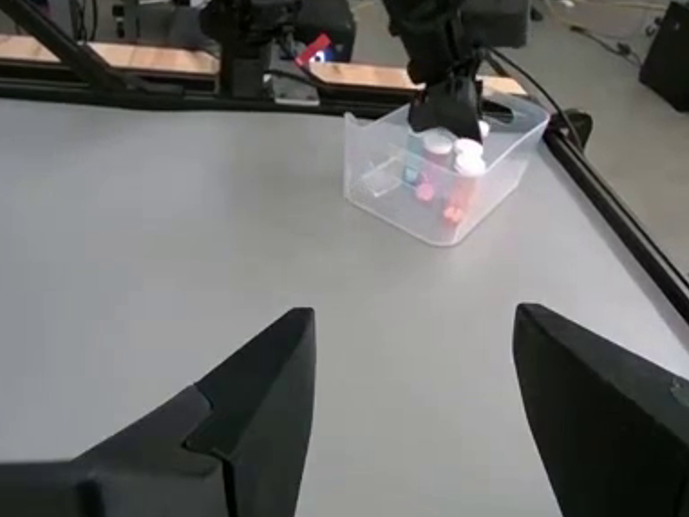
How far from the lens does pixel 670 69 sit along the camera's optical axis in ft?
10.455

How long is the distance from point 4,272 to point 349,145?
11.37 inches

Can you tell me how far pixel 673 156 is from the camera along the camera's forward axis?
2.712 meters

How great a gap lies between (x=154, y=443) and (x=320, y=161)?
1.791 ft

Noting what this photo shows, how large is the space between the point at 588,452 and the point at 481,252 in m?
0.444

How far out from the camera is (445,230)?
1.655 feet

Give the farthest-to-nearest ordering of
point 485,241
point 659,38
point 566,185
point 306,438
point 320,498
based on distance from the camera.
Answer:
point 659,38 → point 566,185 → point 485,241 → point 320,498 → point 306,438

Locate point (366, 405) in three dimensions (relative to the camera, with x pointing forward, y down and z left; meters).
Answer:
(0.374, 0.092, -0.014)

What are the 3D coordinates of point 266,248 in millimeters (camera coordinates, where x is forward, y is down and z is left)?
(481, -8, 62)

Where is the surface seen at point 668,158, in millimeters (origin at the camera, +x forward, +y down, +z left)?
(2686, -474, -1531)

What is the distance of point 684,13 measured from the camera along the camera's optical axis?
3.069 metres

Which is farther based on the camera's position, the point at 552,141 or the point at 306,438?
the point at 552,141

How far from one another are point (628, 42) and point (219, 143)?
13.617 feet

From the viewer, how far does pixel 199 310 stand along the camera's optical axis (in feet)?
1.378

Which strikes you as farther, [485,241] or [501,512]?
[485,241]

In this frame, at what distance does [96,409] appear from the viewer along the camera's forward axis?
0.349 m

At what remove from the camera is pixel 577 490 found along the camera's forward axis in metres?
0.083

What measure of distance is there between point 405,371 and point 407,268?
0.110 meters

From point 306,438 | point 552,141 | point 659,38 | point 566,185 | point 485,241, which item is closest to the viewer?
point 306,438

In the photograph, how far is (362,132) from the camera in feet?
1.702

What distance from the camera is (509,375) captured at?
409 mm

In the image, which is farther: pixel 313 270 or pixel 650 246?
pixel 650 246

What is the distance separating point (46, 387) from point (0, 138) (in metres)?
0.307
